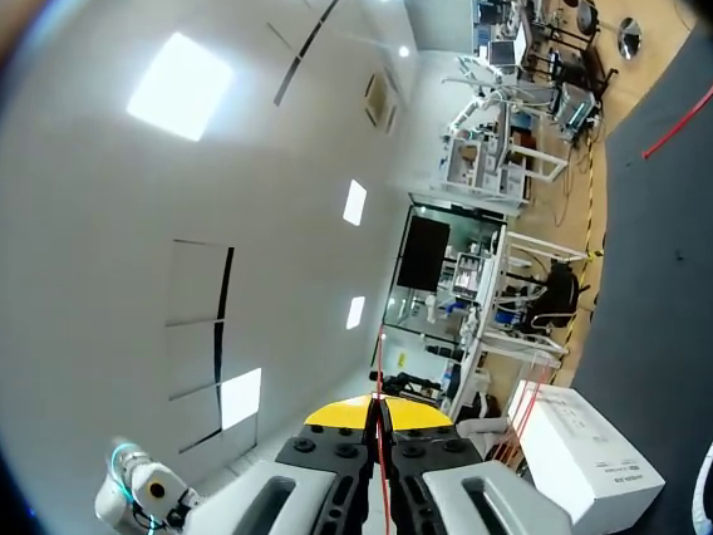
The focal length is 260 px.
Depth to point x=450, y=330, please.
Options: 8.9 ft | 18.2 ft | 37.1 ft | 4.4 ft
18.2 ft
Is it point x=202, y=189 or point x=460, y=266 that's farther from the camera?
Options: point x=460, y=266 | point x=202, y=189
point x=460, y=266
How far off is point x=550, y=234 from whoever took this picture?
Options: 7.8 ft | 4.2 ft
7.8 ft
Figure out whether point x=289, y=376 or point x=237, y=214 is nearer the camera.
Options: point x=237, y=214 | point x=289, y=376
point x=237, y=214
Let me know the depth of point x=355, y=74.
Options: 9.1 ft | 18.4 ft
9.1 ft
